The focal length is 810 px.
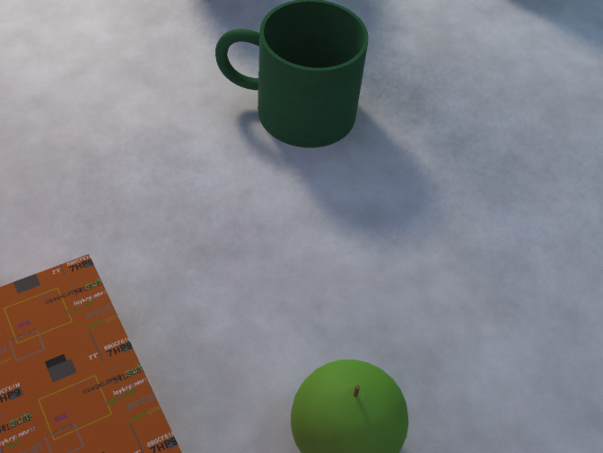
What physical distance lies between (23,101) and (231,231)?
0.217 m

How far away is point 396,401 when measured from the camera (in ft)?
1.520

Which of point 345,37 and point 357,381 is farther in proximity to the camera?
point 345,37

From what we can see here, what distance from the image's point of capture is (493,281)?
1.924ft

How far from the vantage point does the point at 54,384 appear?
18.95 inches

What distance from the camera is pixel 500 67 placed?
729 millimetres

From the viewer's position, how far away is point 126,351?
497 millimetres

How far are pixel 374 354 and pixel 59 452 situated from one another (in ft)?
0.687

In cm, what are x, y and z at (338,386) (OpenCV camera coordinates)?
(2.1, 9.1, 45.9)

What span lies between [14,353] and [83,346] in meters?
0.040

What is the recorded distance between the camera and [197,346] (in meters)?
0.540

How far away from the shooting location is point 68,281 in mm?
525

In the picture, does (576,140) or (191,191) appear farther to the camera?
(576,140)

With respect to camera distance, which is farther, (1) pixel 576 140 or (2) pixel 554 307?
(1) pixel 576 140

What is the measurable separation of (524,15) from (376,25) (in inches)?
5.85

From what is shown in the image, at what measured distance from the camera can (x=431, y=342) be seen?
55.3 cm

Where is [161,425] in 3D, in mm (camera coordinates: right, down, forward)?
(-82, 115, 470)
